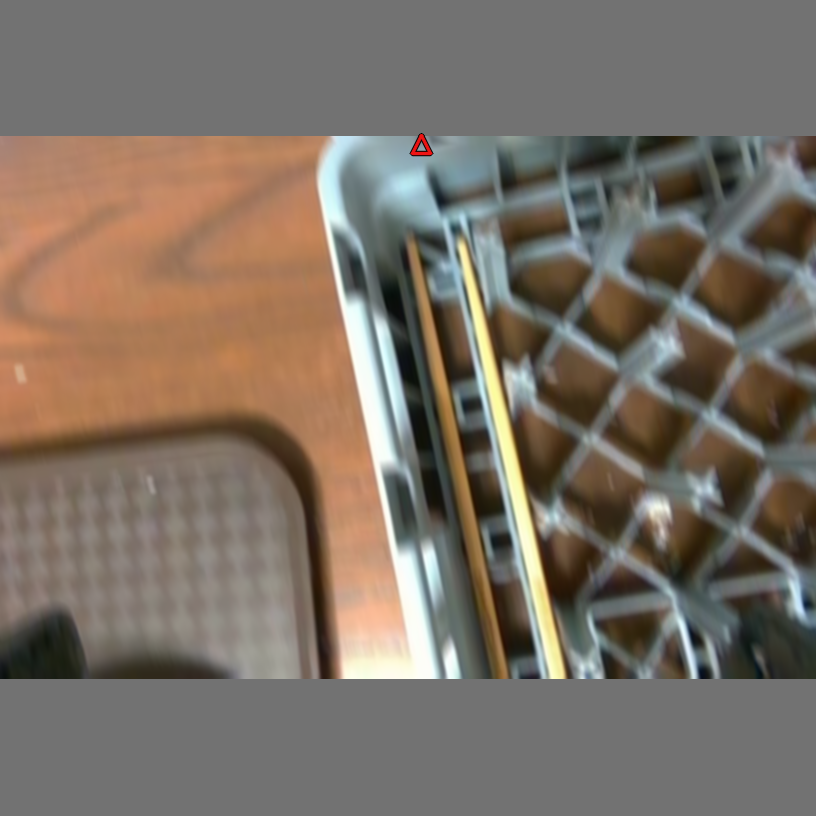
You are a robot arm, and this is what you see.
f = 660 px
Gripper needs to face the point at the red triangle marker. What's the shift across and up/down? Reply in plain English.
Adjust 1.0 centimetres to the right and 6.4 centimetres up.
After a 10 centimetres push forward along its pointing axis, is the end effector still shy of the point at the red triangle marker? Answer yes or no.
yes
